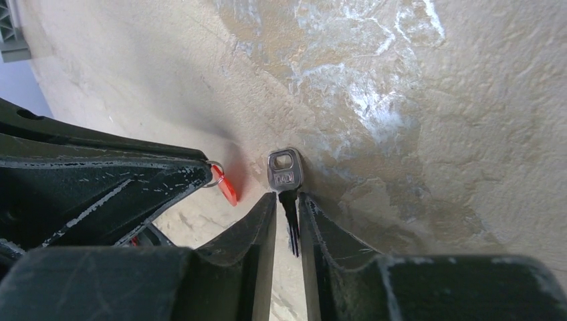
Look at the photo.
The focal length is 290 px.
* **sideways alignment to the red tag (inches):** left: 1.6
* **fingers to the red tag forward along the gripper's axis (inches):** 1.5
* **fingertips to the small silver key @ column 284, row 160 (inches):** 1.1
